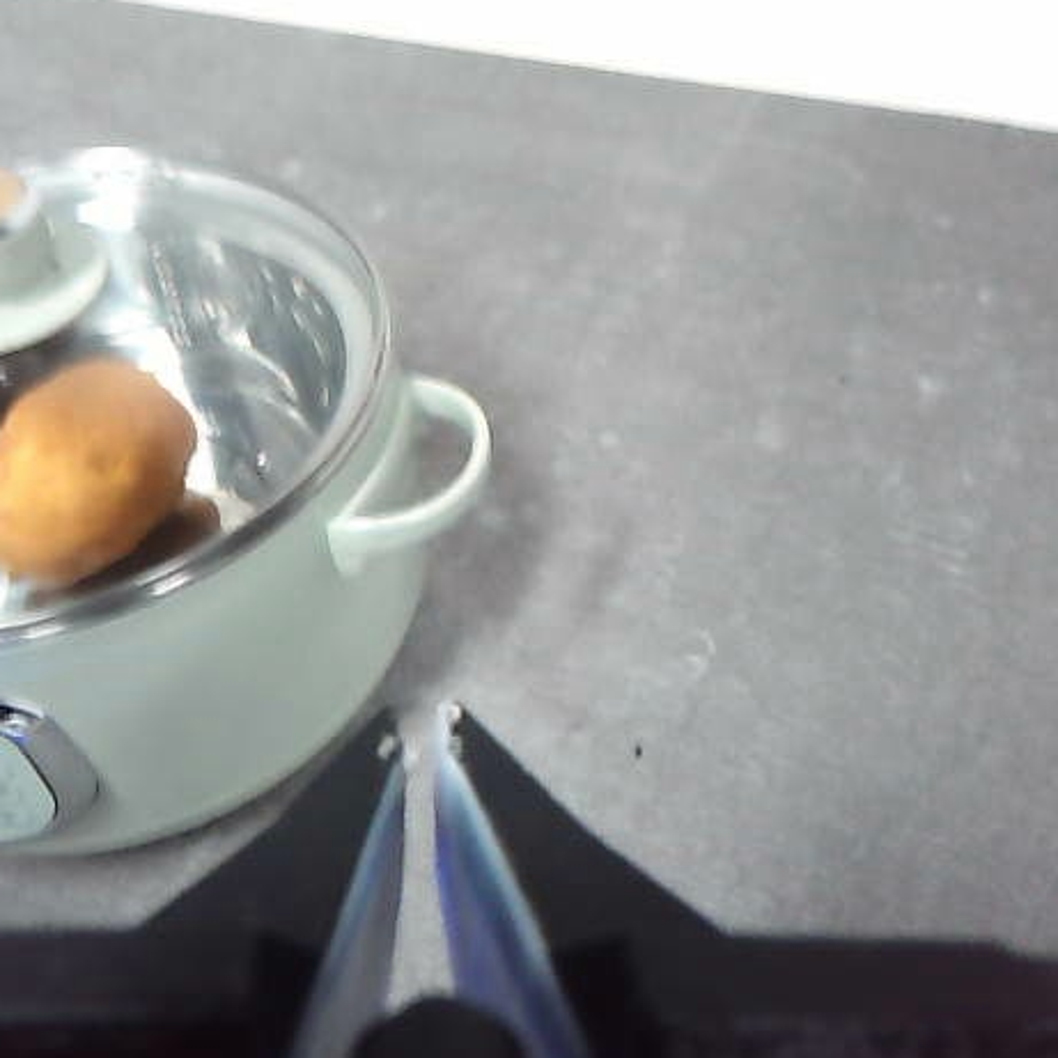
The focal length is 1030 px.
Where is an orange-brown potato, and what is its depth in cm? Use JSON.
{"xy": [79, 476], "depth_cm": 35.3}
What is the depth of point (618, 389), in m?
0.518
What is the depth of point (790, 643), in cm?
40.9
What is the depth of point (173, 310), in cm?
41.2
